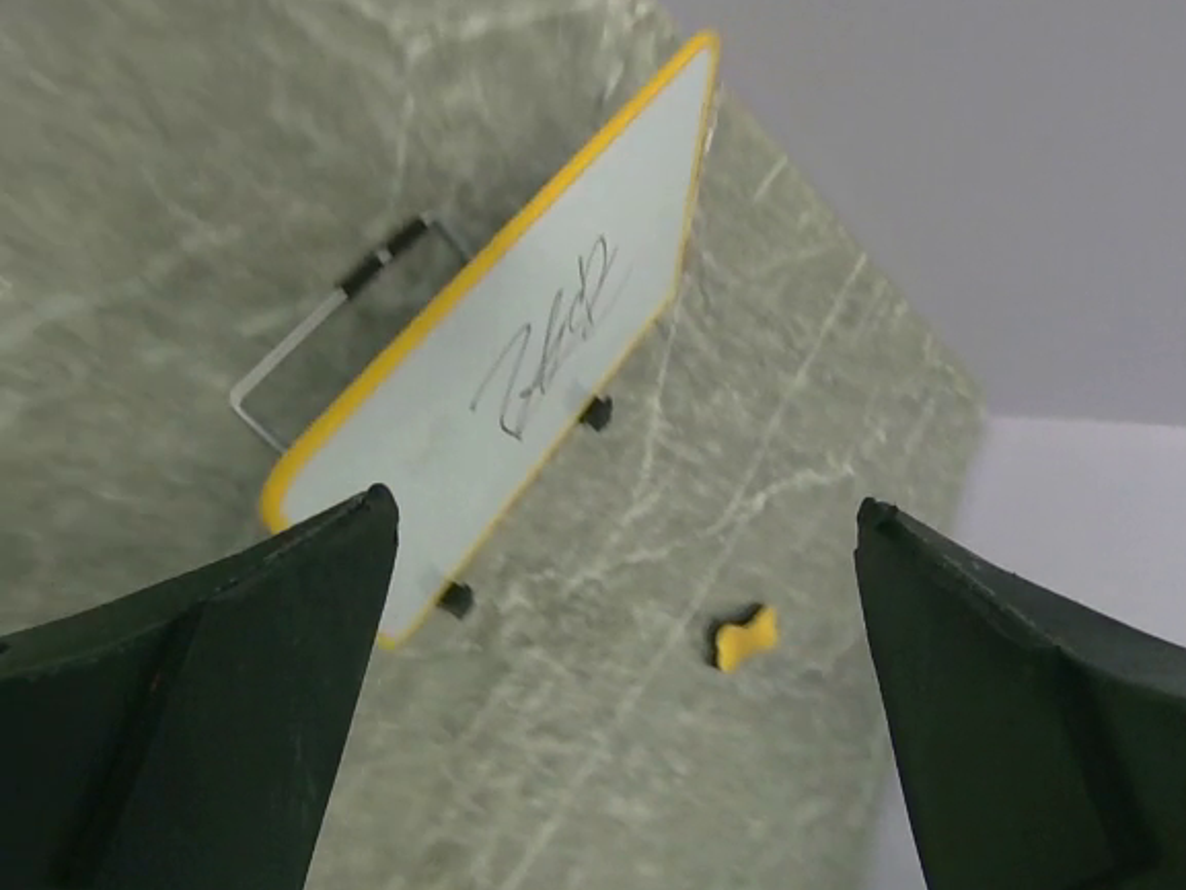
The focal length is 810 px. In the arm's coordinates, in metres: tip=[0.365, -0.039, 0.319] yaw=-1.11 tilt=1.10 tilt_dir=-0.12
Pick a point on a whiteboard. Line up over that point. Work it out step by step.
Whiteboard: at (467, 403)
Spot straight below the gripper: (286, 460)
Gap right in the image: about 0.094 m
Gap up in the image: about 0.017 m
Image right, in the arm's axes = (cos(yaw), sin(yaw)) = (cos(-1.11), sin(-1.11)) = (0.445, -0.896)
Image up, in the arm's axes = (-sin(yaw), cos(yaw)) = (0.896, 0.445)
Move = gap right * image right + gap up * image up = 0.094 * (0.445, -0.896) + 0.017 * (0.896, 0.445) = (0.057, -0.077) m
Goal = tip + move = (0.365, -0.039) + (0.057, -0.077) = (0.422, -0.116) m
Distance to move = sqrt(0.057^2 + (-0.077)^2) = 0.096 m
Lined up already (within 0.02 m)? 0.096 >= 0.02, so no
